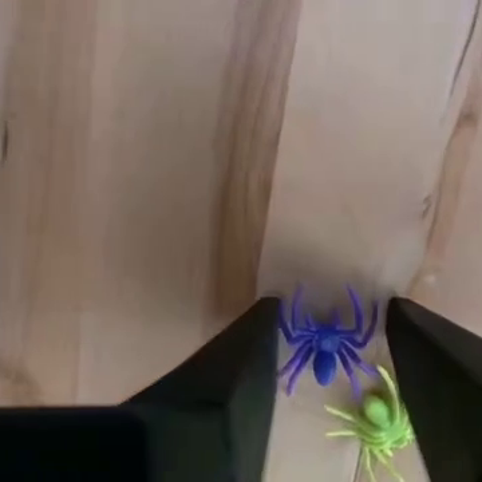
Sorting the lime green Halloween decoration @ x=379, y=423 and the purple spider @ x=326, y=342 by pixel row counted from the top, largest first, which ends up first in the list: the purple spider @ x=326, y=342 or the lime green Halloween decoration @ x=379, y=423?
the lime green Halloween decoration

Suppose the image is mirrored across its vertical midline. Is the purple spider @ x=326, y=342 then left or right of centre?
left

